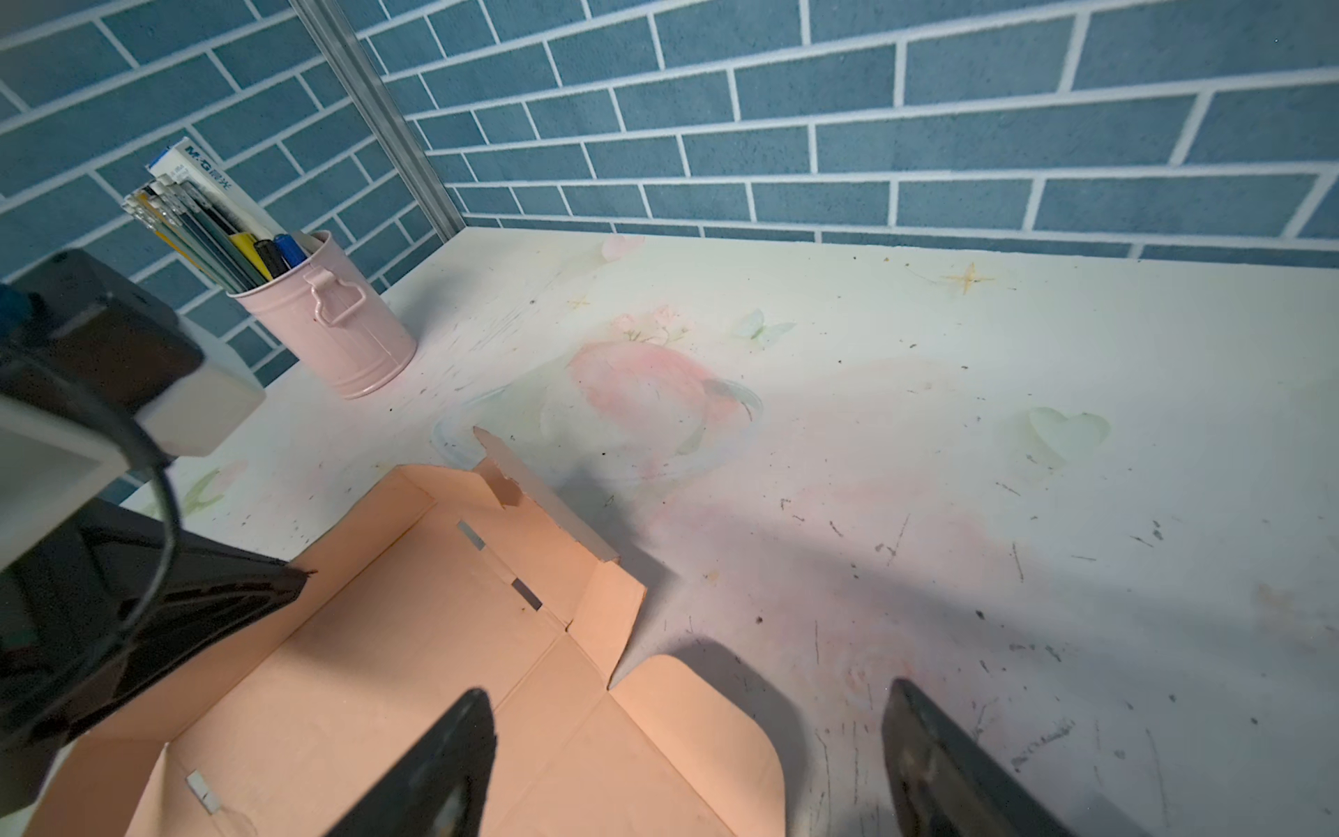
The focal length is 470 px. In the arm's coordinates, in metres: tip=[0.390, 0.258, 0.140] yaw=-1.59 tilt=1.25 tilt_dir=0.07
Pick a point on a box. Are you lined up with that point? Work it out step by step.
Box: pixel (295, 710)
Where the gripper would land if lowered vertically: (762, 810)
Error right in the image ≈ -0.221 m
Error up in the image ≈ 0.045 m
Image right, in the arm's axes = (cos(yaw), sin(yaw)) = (cos(-1.59), sin(-1.59)) = (-0.019, -1.000)
Image up, in the arm's axes = (-sin(yaw), cos(yaw)) = (1.000, -0.019)
Move = error right × image right + error up × image up = -0.221 × (-0.019, -1.000) + 0.045 × (1.000, -0.019) = (0.049, 0.220) m
Target = tip + move = (0.390, 0.258) + (0.049, 0.220) = (0.439, 0.478) m
Distance to move = √(0.049² + 0.220²) = 0.225 m
Lined up (within 0.02 m)? 0.225 ≥ 0.02, so no
